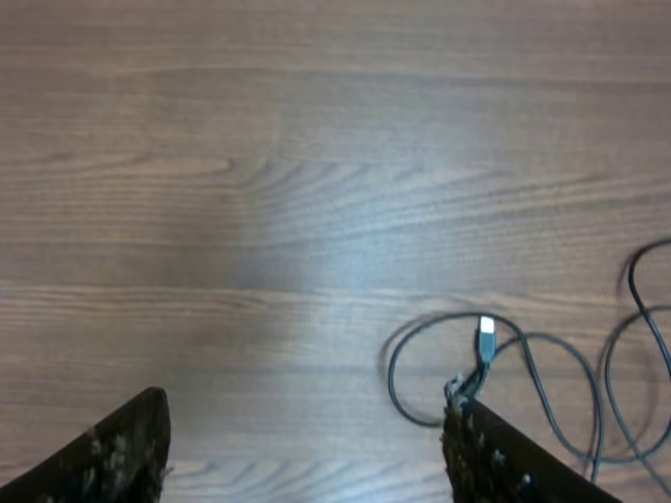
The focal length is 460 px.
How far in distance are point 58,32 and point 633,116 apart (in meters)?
0.57

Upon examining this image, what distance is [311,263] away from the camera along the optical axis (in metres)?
0.43

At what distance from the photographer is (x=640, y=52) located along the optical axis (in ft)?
1.55

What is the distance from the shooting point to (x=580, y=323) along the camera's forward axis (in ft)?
1.50

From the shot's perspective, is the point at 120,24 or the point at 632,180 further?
the point at 632,180

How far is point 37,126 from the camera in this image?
40.9cm

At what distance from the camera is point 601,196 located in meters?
0.46

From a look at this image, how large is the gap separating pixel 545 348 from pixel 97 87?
1.639 ft

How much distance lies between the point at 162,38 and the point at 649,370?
577 millimetres

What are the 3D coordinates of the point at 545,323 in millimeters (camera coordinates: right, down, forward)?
(205, 71, 454)

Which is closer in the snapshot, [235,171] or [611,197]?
[235,171]

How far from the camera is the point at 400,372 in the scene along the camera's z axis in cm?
43.8

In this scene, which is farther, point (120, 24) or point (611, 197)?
point (611, 197)

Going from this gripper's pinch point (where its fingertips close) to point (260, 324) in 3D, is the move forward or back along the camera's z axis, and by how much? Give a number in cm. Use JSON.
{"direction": "forward", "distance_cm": 33.0}

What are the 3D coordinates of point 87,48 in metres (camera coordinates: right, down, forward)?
(-0.235, -0.193, 0.416)

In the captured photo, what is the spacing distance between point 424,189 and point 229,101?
0.20m

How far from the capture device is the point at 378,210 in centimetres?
44.0

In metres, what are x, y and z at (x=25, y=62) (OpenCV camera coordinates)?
(-0.292, -0.179, 0.409)

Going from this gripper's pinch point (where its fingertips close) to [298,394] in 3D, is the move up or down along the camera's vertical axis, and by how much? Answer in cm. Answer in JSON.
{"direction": "down", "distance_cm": 10.1}

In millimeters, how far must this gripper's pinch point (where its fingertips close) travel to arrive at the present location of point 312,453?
368

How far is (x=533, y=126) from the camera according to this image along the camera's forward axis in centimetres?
45.9

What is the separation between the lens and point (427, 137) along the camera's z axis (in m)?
0.45

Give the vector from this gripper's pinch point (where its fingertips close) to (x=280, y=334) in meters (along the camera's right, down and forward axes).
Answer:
(-0.047, 0.045, 0.332)

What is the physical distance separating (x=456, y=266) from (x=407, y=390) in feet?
0.42

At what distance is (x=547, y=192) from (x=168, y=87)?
38.2cm
